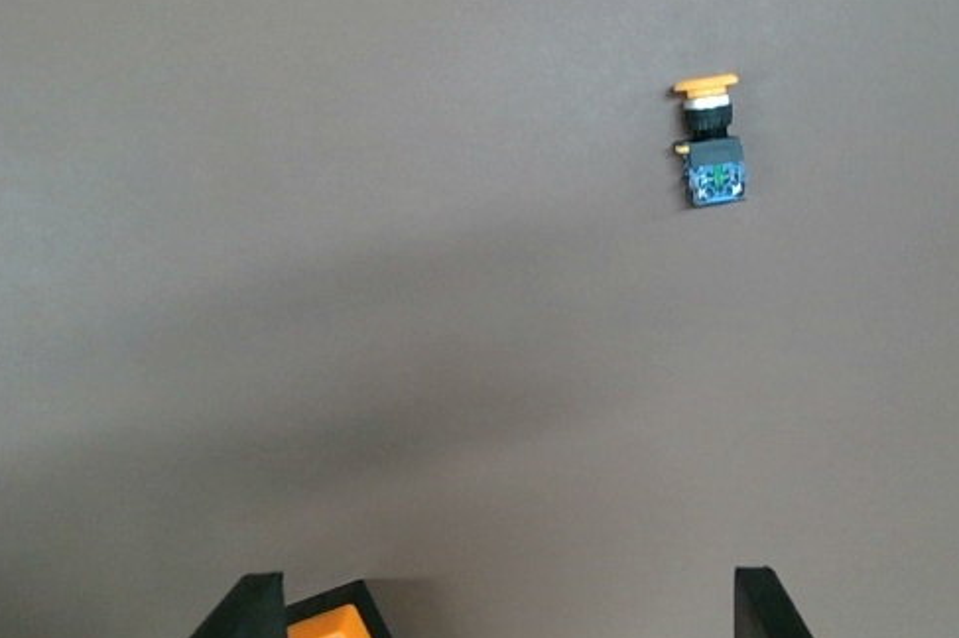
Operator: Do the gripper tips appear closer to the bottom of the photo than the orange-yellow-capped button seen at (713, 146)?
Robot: yes
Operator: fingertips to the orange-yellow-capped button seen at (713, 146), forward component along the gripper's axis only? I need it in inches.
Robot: 12.3 inches
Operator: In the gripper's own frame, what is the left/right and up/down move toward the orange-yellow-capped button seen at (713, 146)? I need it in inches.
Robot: right: 4.2 inches, up: 4.8 inches
